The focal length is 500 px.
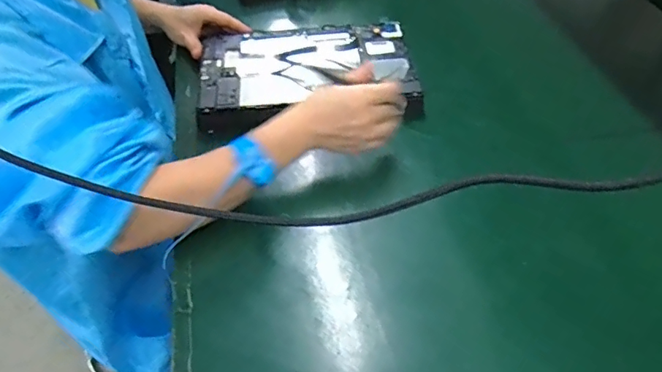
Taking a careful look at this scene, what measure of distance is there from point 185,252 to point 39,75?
0.176 metres

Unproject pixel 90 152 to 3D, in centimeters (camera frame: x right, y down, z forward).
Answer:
(-17.8, -2.5, 36.7)

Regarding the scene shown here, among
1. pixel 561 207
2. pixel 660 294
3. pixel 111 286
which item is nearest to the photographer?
pixel 660 294

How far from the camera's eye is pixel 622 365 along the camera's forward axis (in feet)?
1.394

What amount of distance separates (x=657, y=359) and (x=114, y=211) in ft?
1.481

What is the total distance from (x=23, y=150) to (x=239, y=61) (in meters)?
0.283

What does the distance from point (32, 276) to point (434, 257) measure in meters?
0.414

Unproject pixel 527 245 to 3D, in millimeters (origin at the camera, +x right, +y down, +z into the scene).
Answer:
(189, 57, 477)

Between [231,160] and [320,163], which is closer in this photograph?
[231,160]

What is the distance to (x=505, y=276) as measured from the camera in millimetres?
485

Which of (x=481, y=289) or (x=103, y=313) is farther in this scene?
(x=103, y=313)

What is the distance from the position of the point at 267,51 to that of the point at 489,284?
37.1cm

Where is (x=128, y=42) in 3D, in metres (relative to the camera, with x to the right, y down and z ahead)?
(-0.214, -0.152, 0.524)

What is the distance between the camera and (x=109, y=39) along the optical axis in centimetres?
47.3

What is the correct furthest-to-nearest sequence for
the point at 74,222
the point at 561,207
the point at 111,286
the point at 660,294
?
1. the point at 111,286
2. the point at 561,207
3. the point at 660,294
4. the point at 74,222

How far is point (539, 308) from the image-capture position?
0.471m

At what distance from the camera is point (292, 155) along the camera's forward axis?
452 mm

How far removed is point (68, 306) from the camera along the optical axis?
550 millimetres

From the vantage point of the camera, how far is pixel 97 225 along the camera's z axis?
379 millimetres

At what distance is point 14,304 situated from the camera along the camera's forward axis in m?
1.212

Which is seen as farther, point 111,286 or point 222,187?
point 111,286

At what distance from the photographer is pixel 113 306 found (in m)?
0.600

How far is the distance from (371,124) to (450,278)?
0.576ft
